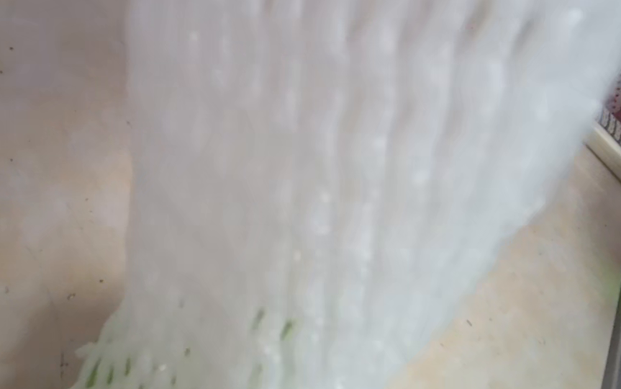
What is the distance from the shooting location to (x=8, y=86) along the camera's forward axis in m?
0.186

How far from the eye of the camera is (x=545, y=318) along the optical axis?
0.313 metres

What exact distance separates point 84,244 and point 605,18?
166 millimetres

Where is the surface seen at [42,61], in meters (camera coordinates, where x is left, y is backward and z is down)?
(0.115, -0.201, -0.053)

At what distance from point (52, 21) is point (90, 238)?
0.104 m

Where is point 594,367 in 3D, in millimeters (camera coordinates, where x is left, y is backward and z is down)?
(-173, -316, 102)

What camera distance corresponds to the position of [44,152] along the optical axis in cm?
18.0

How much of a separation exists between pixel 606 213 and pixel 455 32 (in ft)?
1.453

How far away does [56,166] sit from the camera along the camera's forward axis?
0.180 meters

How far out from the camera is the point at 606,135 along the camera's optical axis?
0.466 meters

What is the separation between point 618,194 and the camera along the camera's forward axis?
0.464 metres

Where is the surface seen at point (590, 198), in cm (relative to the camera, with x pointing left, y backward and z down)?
(-22.6, -43.1, 0.5)

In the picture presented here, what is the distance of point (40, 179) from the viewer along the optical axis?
174 mm

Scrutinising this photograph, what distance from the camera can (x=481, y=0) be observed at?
0.172ft

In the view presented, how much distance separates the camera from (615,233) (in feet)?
1.402
